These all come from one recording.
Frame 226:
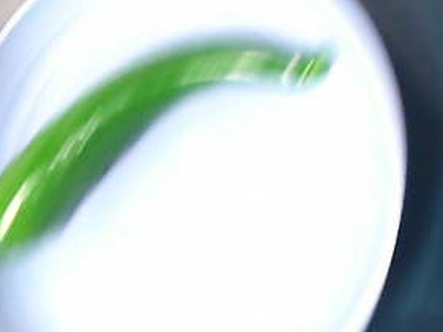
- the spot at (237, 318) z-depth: 26.3cm.
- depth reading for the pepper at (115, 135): 27.9cm.
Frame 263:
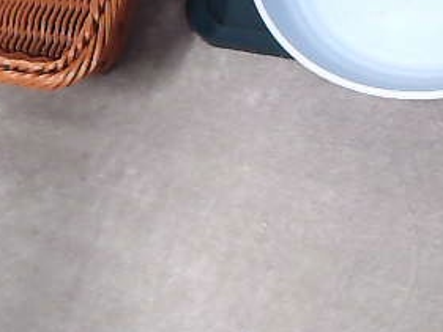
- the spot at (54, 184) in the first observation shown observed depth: 28.1cm.
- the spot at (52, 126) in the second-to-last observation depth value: 27.9cm.
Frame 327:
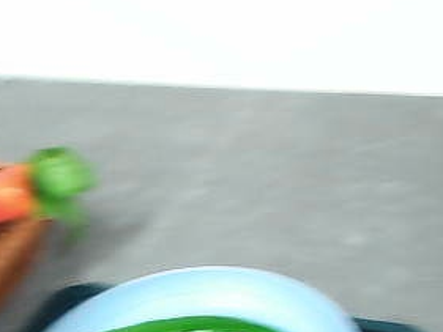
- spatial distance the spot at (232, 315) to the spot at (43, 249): 18.8cm.
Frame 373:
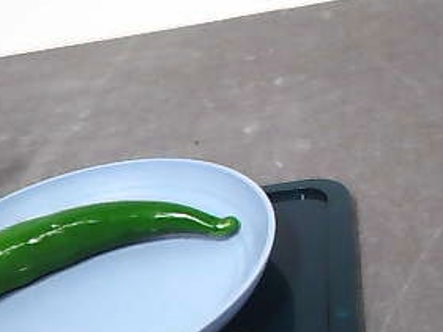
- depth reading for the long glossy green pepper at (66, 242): 37.3cm.
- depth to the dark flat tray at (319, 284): 33.2cm.
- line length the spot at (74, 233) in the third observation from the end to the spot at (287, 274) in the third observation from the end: 13.2cm.
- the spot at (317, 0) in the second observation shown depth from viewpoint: 38.6cm.
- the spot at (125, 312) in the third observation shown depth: 45.4cm.
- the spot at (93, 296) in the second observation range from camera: 39.5cm.
